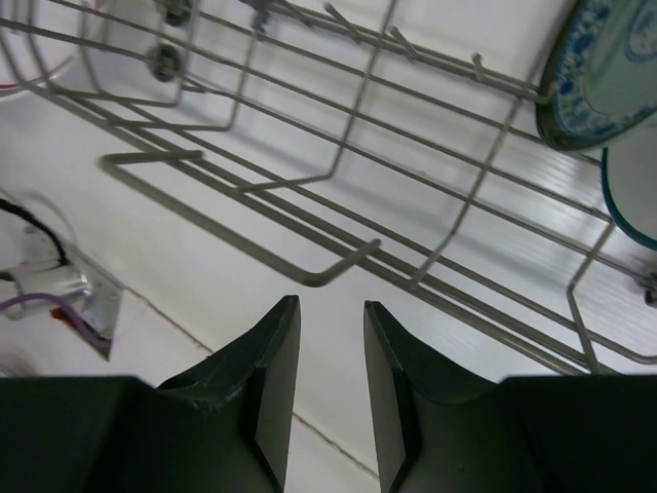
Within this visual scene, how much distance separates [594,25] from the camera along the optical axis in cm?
23.5

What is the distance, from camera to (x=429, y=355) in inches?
3.62

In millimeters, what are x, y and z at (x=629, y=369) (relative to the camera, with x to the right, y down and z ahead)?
(217, 87, 295)

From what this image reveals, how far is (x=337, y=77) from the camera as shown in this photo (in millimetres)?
345

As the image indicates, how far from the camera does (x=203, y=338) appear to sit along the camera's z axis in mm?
477

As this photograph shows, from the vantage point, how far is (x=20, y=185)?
1.866 ft

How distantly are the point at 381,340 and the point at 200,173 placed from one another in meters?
0.18

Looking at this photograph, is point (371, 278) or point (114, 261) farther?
point (114, 261)

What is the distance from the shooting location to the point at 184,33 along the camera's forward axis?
1.312ft

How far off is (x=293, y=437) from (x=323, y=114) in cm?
34.3

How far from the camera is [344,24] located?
326 mm

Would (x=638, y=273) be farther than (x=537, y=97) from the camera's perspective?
Yes

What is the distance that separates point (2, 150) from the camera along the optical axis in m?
0.57

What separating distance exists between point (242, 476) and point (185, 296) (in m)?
0.44

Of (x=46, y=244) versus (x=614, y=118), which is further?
(x=46, y=244)

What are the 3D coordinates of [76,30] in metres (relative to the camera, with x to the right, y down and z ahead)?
(-0.298, -0.254, 0.458)

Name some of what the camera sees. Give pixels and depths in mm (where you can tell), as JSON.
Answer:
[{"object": "grey wire rack", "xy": [339, 195]}, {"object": "blue-green patterned plate", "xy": [606, 72], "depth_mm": 212}]
